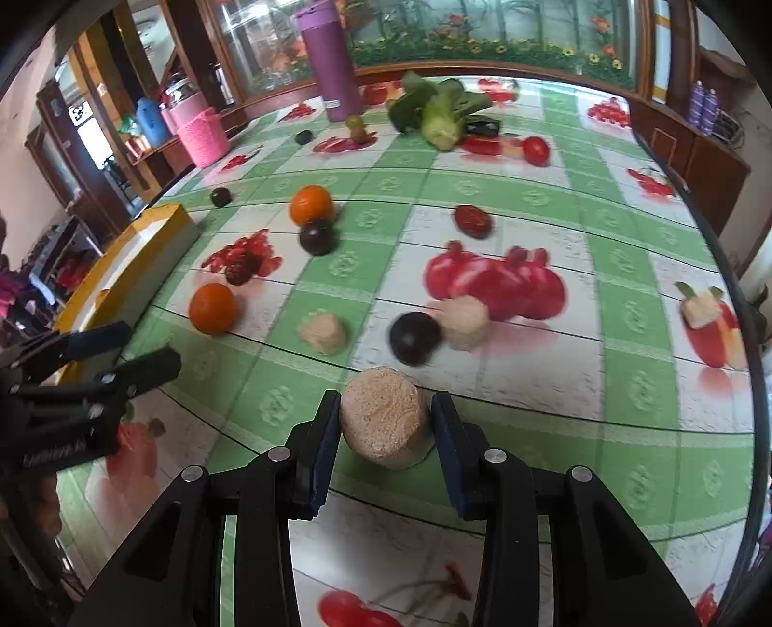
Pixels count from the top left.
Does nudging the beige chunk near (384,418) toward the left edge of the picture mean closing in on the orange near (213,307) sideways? yes
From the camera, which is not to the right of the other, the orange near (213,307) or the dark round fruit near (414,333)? the orange
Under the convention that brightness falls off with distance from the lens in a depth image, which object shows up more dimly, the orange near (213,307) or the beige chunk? the orange
